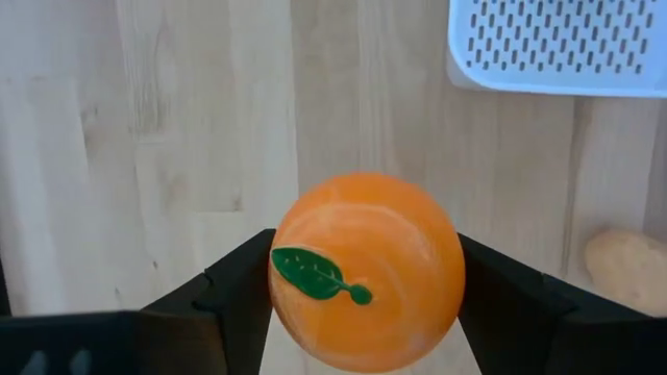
**Question:** I need to point straight at the white perforated plastic tupperware. How much left/right, how much up/down, in millimeters? Digits only. Count right and up as positive.
**Answer:** (104, 71)

**Question:** What distance is the orange from the robot's fingertips, in millimeters? Digits only.
**Answer:** 34

**Question:** What distance is the white perforated plastic tupperware from the camera at, in millimeters? Digits only.
**Answer:** 217

